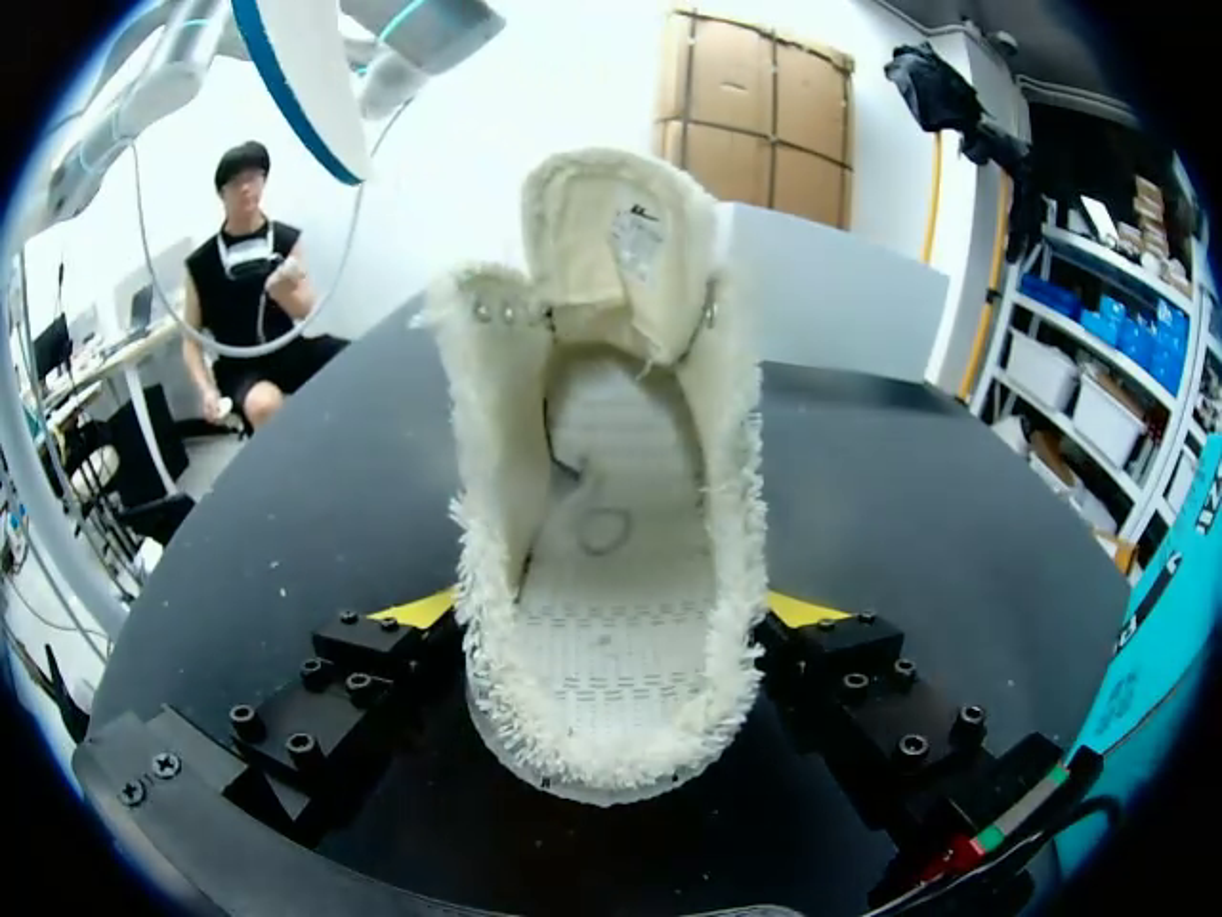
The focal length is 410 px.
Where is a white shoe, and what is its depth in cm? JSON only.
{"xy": [621, 239], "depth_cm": 14.9}
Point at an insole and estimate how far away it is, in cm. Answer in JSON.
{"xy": [617, 587], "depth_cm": 12.6}
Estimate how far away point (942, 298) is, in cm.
31.9
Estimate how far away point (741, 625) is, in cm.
7.5
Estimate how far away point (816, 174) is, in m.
1.15
